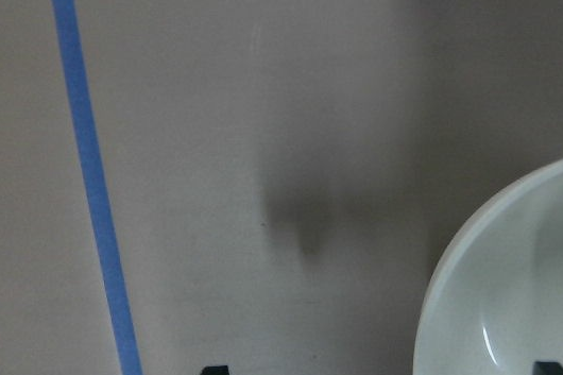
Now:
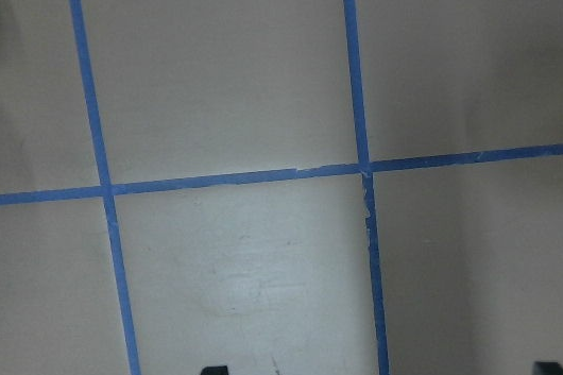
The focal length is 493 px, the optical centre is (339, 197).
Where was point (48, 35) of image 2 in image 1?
[22, 164]
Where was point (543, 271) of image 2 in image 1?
out of view
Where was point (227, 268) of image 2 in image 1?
out of view
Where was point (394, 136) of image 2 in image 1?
out of view
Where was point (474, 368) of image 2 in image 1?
out of view
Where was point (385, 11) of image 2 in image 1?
out of view
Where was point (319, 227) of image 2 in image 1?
out of view
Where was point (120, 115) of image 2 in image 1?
[166, 309]
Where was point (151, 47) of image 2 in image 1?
[223, 181]
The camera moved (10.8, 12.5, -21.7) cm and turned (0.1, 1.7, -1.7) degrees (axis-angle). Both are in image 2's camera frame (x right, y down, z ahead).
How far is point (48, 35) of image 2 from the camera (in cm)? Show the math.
In image 1: (22, 164)
Lens distortion: small
With the camera's turn undone = (22, 164) rotated by (-0.1, -1.7, 1.7) degrees = (2, 154)
Disparity in y = 154 − 35 = 119 px
Pixels from centre = 154 − 197 = -43 px
Depth = (focal length × move down − pixels from centre × move ahead) / disparity = (493 × 12.5 − (-43) × (-21.7)) / 119 = (6162.5 − 933.1) / 119 = 5229.4 / 119 = 43.9 cm
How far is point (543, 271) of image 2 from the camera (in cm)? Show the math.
In image 1: out of view, so can't triangulate
Depth ≈ 46.3 cm
